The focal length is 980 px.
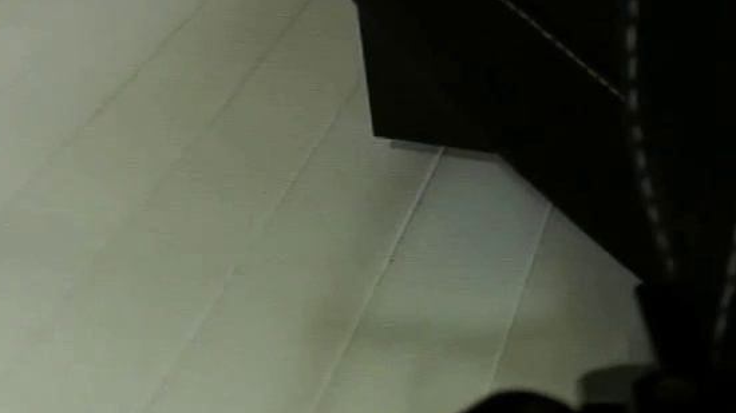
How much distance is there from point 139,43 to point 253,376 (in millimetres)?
379

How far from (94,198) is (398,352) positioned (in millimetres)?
242

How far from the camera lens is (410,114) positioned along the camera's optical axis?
630mm

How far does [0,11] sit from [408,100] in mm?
417

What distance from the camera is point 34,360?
1.804 feet

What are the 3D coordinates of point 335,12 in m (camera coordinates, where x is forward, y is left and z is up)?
(0.839, 0.025, 0.161)

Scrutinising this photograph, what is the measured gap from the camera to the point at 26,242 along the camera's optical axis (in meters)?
0.631

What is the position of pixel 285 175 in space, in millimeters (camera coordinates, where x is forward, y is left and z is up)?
(671, 53, 20)

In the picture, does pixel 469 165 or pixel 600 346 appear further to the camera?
pixel 469 165

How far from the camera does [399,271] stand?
1.929ft

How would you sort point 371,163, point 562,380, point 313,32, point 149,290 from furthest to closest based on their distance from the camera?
point 313,32 > point 371,163 > point 149,290 > point 562,380

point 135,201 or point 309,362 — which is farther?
point 135,201

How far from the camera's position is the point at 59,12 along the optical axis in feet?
2.828

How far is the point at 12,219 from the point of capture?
0.649 m

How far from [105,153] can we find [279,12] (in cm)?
21.6

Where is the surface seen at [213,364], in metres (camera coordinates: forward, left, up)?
(0.539, 0.081, -0.085)

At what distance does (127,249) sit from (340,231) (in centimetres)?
12.7

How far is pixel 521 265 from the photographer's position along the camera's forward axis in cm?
58.4

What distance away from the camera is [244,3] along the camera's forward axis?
0.860m

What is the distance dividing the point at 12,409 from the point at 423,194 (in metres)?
0.269

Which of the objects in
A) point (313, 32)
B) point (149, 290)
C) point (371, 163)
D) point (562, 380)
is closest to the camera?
point (562, 380)

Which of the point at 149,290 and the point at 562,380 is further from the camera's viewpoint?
the point at 149,290

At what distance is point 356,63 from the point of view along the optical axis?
774 millimetres
